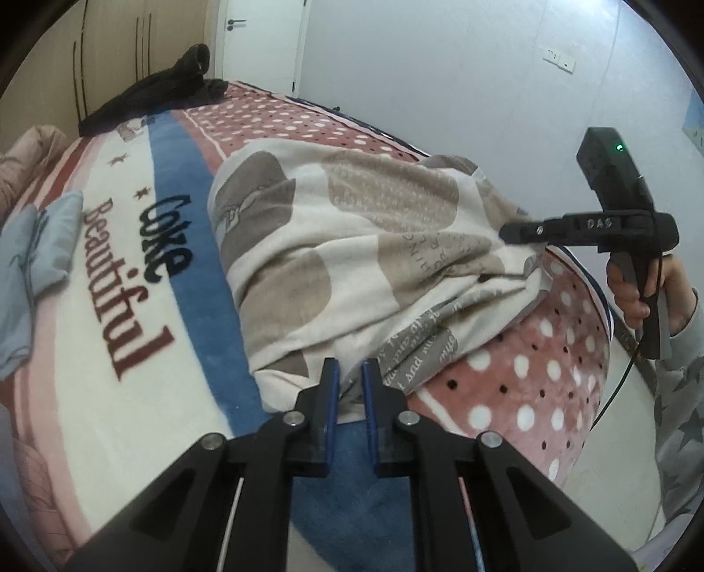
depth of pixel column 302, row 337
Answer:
From where the picture was taken, pixel column 302, row 337 is about 12.5 centimeters away.
